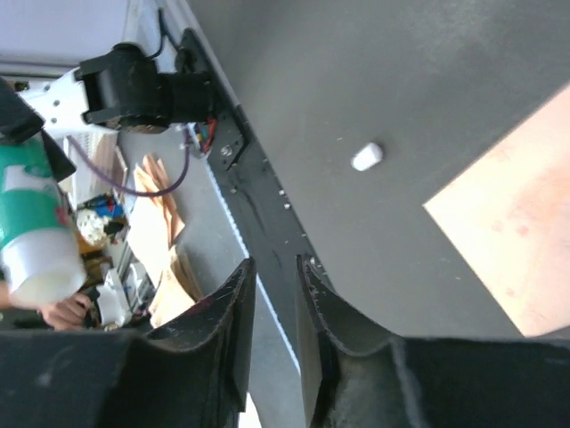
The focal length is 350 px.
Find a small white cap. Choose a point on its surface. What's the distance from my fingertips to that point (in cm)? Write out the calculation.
Where the fingertips would meet: at (276, 264), depth ≈ 14.9 cm
Small white cap: at (369, 156), depth ≈ 28.6 cm
Ahead = object depth - fingertip depth = 28.6 - 14.9 = 13.7 cm
Right of the fingertips ≈ 7.3 cm
Down from the fingertips ≈ -7.0 cm
Straight-line distance = √(ahead² + right² + down²) = √(13.7² + 7.3² + (-7.0)²) = 17.0 cm
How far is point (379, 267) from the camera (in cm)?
31.4
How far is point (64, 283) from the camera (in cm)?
10.1
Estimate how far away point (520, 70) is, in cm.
20.4
